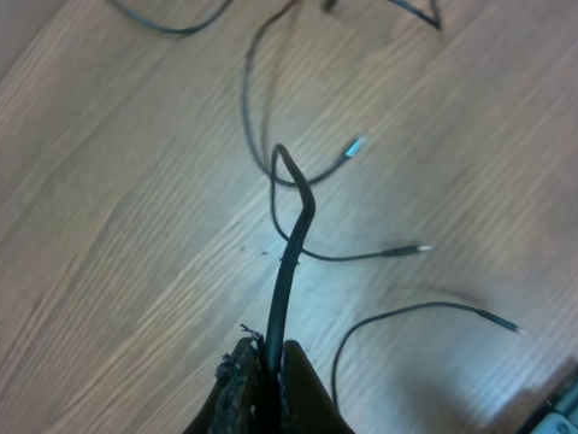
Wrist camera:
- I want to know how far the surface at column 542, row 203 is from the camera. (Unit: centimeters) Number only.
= 40.8
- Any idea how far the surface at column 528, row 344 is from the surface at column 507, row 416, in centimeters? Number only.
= 7.4
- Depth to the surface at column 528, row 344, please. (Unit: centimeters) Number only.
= 39.8
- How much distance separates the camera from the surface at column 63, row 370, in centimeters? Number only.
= 46.6
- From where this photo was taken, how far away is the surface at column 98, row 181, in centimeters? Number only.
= 48.3
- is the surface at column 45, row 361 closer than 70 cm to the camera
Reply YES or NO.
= YES
